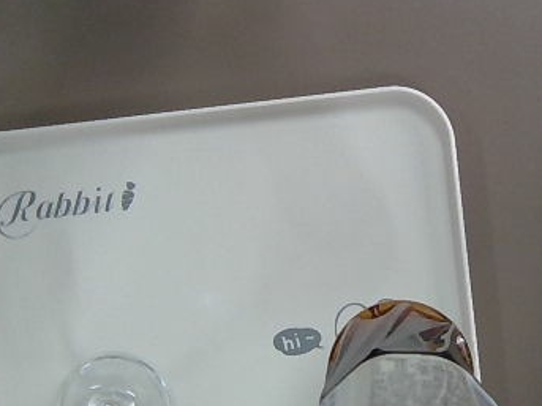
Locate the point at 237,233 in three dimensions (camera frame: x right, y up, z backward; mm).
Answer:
(-19, -18, -437)

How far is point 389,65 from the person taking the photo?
0.42m

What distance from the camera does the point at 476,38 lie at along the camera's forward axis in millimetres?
411

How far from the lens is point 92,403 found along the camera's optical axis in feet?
1.47

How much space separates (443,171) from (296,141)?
0.287ft

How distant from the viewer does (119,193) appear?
0.45m

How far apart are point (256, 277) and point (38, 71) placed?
0.18 meters

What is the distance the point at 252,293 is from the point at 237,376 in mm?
50

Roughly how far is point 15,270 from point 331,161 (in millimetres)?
201

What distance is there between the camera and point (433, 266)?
416 millimetres

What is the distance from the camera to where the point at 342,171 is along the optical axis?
1.395 ft

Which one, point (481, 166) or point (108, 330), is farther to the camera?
point (108, 330)

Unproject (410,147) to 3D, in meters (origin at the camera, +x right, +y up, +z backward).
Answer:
(0.080, 0.032, -0.418)

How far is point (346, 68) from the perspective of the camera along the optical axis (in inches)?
16.71

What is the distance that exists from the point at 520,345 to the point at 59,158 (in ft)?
0.96

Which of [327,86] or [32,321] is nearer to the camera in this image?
[327,86]

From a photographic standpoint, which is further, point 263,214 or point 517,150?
point 263,214

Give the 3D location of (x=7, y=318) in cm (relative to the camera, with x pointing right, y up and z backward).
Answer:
(-15.7, -6.9, -46.2)

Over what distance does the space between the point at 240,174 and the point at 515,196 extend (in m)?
0.16

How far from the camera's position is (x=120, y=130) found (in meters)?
0.45

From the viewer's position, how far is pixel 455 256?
0.41m
